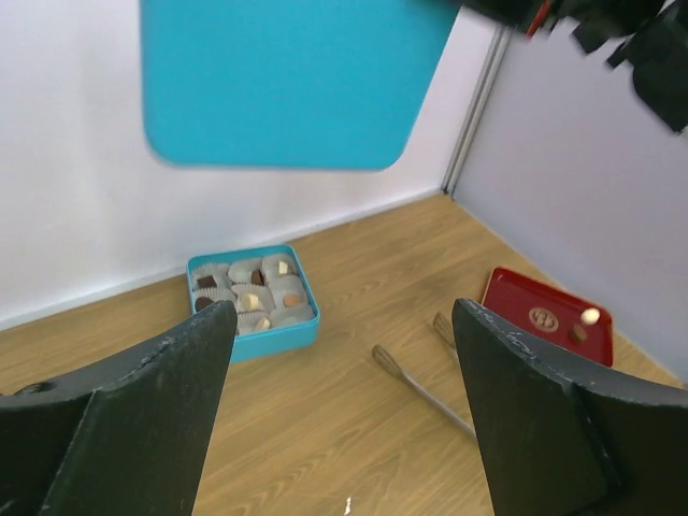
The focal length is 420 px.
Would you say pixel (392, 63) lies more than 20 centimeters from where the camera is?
Yes
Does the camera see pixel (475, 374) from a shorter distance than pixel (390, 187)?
Yes
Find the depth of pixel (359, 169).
32.3 centimeters
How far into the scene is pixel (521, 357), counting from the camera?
9.2 centimeters
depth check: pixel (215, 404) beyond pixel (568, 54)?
No
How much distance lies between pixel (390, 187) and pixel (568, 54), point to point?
44.1 centimeters
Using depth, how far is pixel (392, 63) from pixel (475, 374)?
22.3 centimeters
